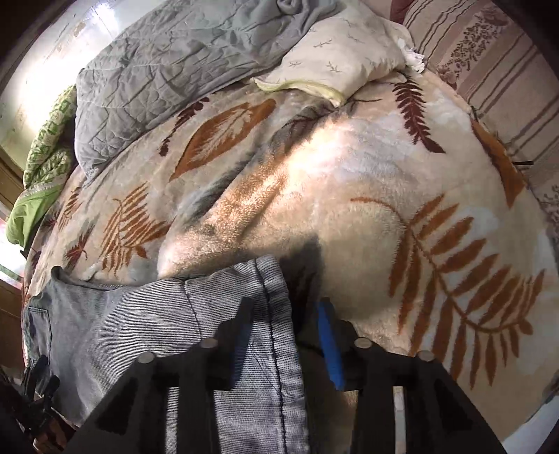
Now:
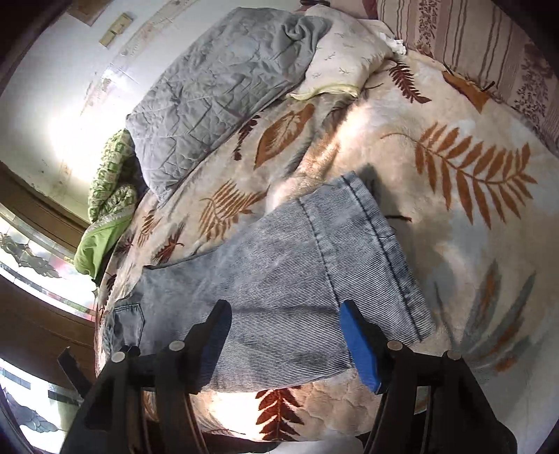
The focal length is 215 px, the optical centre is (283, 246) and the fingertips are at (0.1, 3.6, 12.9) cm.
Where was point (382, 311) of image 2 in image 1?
out of view
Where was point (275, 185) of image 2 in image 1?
[173, 232]
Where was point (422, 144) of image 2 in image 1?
[413, 231]
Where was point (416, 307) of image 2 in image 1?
out of view
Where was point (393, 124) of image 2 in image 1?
[380, 180]
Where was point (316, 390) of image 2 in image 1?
out of view
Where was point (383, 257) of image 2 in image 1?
[278, 420]
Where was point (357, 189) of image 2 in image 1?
[274, 294]
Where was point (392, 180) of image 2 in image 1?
[343, 289]
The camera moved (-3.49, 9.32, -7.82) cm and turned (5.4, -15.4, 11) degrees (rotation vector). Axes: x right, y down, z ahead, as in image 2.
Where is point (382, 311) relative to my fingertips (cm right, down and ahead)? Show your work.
In image 1: out of view, so can't triangulate
Depth by eye ≈ 13.5 cm
Right of the camera ≈ 7.0 cm
Down from the camera ≈ 4.6 cm
From the fingertips = (right, down, depth) − fingertips = (7.0, 4.6, 13.5) − (0.1, 3.6, 12.9) = (6.9, 1.0, 0.6) cm
Would the fingertips close on that exact spot? no
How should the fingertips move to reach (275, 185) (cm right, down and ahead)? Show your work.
In image 1: (173, 232)
Lens distortion: small
Without the rotation = (173, 232) rotated by (-5.4, 15.4, -11) degrees = (239, 267)
Parallax in y = 267 − 185 = 82 px
Pixels from centre = 267 − 246 = 21 px
Depth = (focal length × move down − pixels from centre × move ahead) / parallax = (215 × 9.32 − 21 × (-7.82)) / 82 = (2003.8 − (-164.22)) / 82 = 2168.02 / 82 = 26.4 cm
Right of the camera ≈ -1.0 cm
Down from the camera ≈ -7.7 cm
From the fingertips = (right, down, depth) − fingertips = (-1.0, -7.7, 26.4) − (0.1, 3.6, 12.9) = (-1.1, -11.3, 13.5) cm
Would the fingertips close on that exact spot? no
